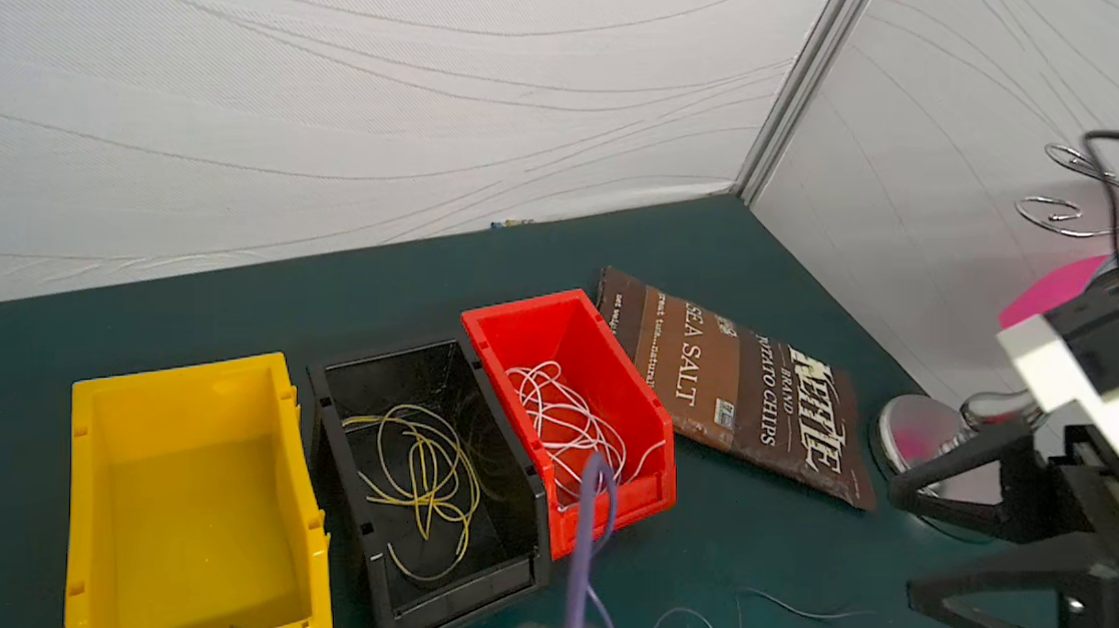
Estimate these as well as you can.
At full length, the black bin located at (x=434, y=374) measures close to 7.1 inches.
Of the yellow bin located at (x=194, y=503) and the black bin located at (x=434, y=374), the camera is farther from the black bin.
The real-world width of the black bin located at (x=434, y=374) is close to 4.8 inches.
